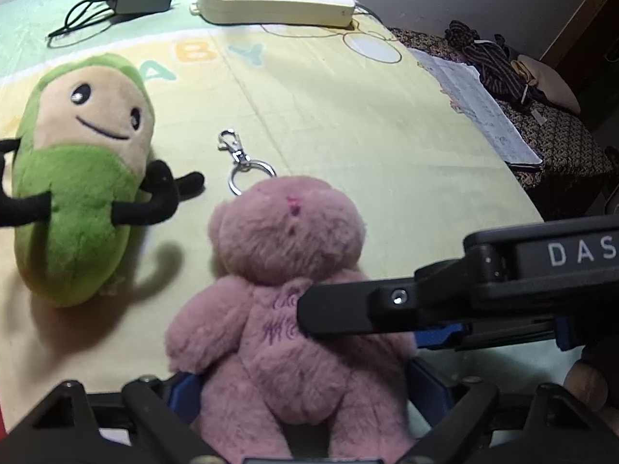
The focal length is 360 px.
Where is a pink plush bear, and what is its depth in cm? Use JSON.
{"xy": [293, 232], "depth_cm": 13.3}
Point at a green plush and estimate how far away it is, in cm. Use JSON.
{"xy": [84, 162], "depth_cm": 11.9}
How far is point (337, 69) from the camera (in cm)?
29.0
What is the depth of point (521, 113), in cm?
64.5
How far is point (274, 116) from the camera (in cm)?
24.0
